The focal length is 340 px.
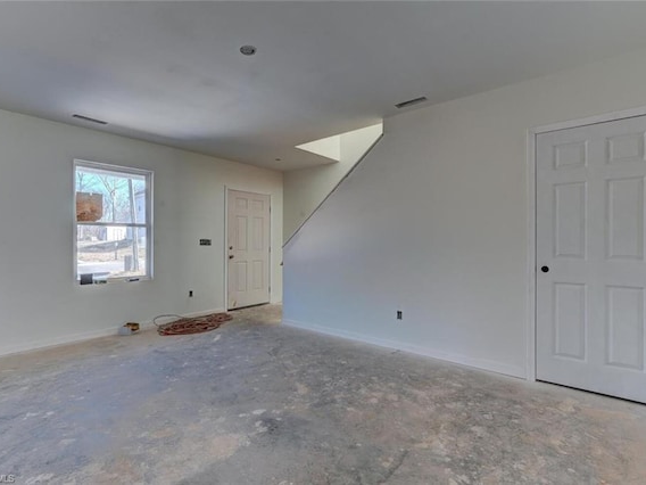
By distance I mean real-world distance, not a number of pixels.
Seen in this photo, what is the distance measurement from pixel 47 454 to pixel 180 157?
13.7 ft

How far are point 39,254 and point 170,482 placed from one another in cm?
347

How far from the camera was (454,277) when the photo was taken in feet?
11.1

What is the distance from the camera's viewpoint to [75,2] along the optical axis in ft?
6.51

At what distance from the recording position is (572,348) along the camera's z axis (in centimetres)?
276

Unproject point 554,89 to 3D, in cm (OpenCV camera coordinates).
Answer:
(194, -128, 282)

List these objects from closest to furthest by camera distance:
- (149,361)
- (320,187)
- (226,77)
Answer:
(226,77) → (149,361) → (320,187)

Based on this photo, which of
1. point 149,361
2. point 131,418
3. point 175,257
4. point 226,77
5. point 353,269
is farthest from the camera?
point 175,257

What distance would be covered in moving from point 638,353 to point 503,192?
1569 millimetres

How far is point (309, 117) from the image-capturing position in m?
3.85

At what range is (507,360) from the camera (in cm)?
306

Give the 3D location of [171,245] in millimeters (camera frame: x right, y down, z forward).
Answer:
(-2260, 40, 5158)

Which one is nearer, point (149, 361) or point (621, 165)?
point (621, 165)

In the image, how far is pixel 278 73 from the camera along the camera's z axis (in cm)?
282

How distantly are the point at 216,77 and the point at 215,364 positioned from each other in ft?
8.61

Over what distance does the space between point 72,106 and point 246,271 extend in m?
3.50

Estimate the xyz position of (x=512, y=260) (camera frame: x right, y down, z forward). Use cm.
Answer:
(171, 16, 304)

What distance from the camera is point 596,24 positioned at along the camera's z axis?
2150 mm

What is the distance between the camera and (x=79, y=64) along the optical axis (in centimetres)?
267

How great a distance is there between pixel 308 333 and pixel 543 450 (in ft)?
9.71

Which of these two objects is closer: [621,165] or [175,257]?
[621,165]

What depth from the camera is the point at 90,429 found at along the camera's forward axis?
7.31 feet

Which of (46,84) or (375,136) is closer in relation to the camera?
(46,84)
